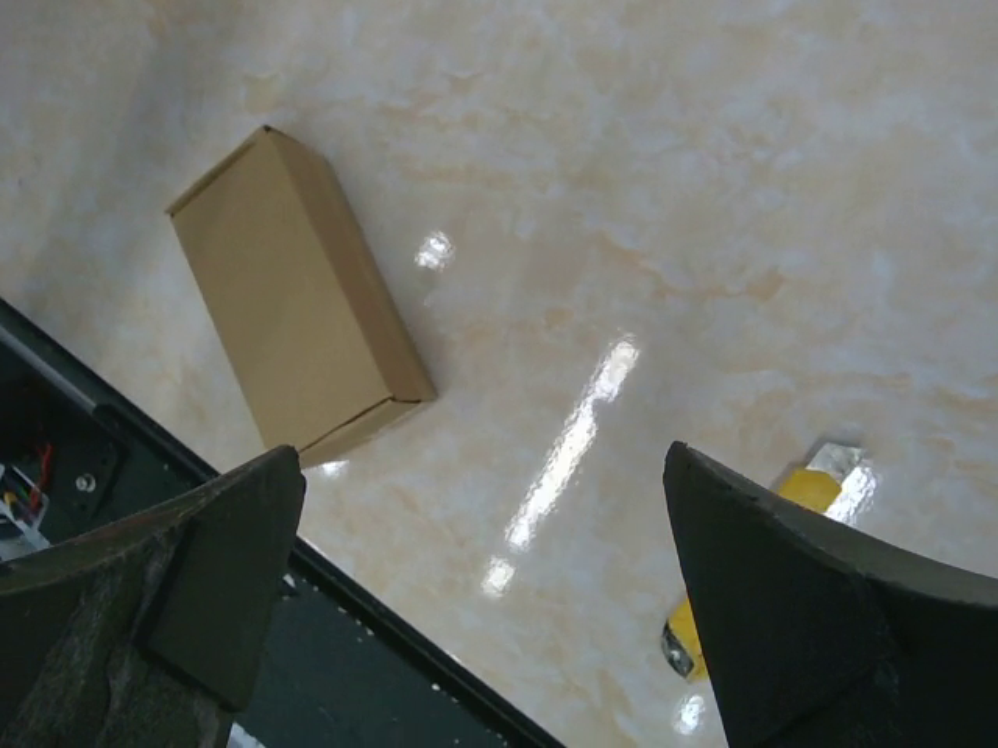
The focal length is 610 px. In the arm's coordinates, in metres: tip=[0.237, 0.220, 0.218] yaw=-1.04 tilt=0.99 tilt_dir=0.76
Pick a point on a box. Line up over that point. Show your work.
Box: at (328, 365)
Spot straight below the gripper: (604, 441)
Error right in the image ≈ -0.143 m
Error up in the image ≈ 0.040 m
Image right, in the arm's axes = (cos(yaw), sin(yaw)) = (cos(-1.04), sin(-1.04)) = (0.506, -0.862)
Image up, in the arm's axes = (-sin(yaw), cos(yaw)) = (0.862, 0.506)
Move = error right * image right + error up * image up = -0.143 * (0.506, -0.862) + 0.040 * (0.862, 0.506) = (-0.038, 0.144) m
Goal = tip + move = (0.237, 0.220) + (-0.038, 0.144) = (0.199, 0.364) m
Distance to move = sqrt((-0.038)^2 + 0.144^2) = 0.149 m
Lined up to begin with (within 0.02 m)? 0.149 >= 0.02, so no
